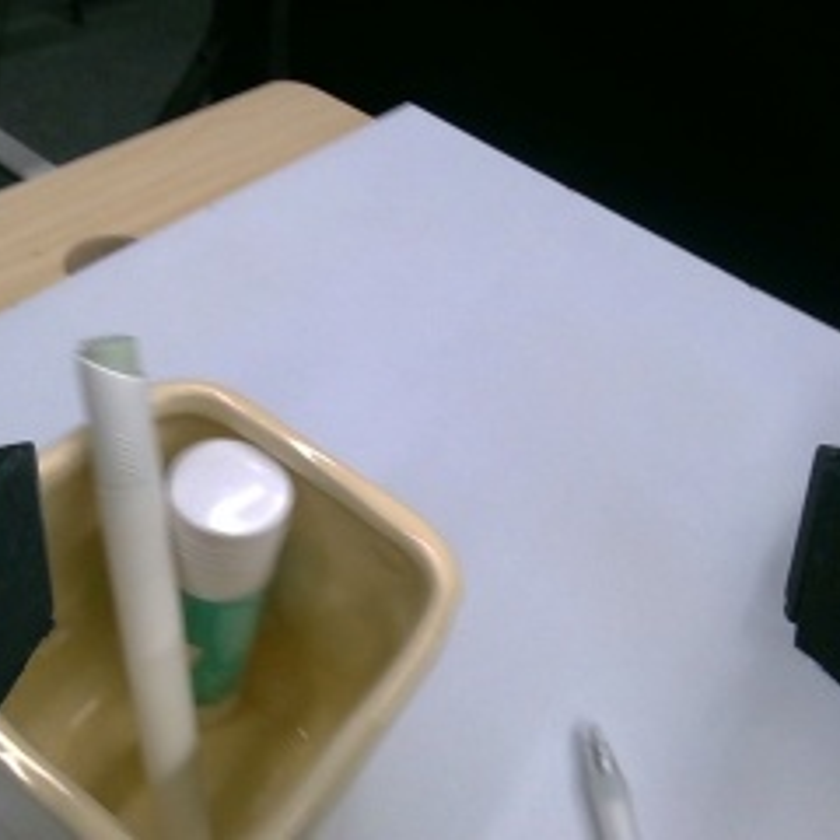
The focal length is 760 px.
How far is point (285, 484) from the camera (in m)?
0.160
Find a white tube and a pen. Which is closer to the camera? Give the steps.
White tube: at (117, 386), depth: about 14.0 cm
Pen: at (610, 803), depth: about 22.9 cm
Depths: 14.0 < 22.9
Closer: white tube
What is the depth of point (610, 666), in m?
0.268
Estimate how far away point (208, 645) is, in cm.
18.0
